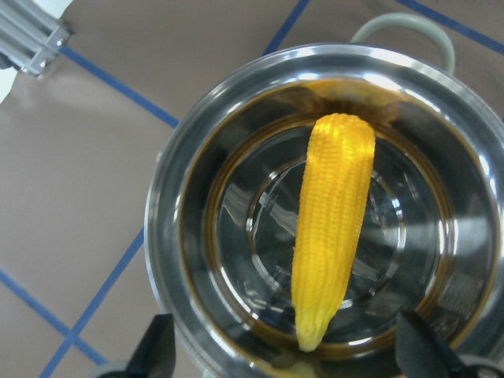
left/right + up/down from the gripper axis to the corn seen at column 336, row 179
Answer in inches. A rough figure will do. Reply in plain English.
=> The in-plane displacement from the gripper axis to the corn seen at column 336, row 179 amounts to 2 inches to the right and 2 inches up.
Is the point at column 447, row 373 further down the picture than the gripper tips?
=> Yes.
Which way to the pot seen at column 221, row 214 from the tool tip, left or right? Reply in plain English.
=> From the hand's current position, the pot seen at column 221, row 214 is to the left.
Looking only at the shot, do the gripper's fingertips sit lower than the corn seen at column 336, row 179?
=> Yes.
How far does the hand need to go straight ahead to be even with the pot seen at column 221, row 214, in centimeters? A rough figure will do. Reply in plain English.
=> Only counting the approach direction, the pot seen at column 221, row 214 is forward of the fingertip plane by 14 centimeters.
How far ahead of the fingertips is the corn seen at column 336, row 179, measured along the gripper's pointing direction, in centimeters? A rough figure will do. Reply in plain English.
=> The fingertips would draw level with the corn seen at column 336, row 179 after a forward move of 11 centimeters.
